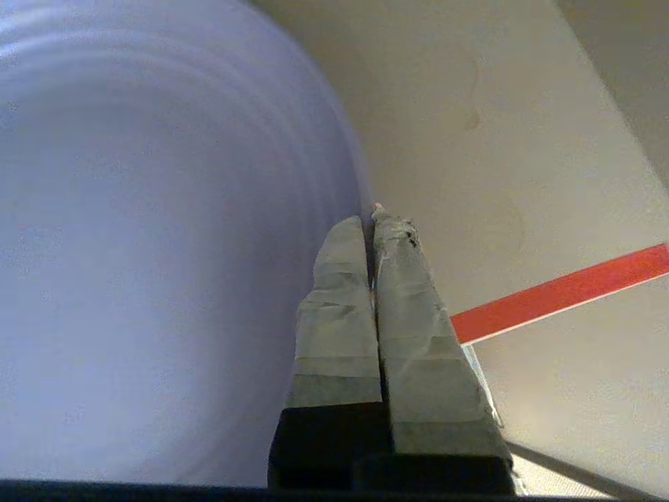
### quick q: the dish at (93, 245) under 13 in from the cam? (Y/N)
Y

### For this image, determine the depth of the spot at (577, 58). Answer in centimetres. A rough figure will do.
17 cm

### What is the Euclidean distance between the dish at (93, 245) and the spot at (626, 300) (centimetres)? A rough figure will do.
21 cm

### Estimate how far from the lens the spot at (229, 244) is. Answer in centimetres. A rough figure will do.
15 cm

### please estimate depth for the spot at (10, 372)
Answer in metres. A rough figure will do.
0.15 m

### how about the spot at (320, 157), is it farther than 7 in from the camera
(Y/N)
N

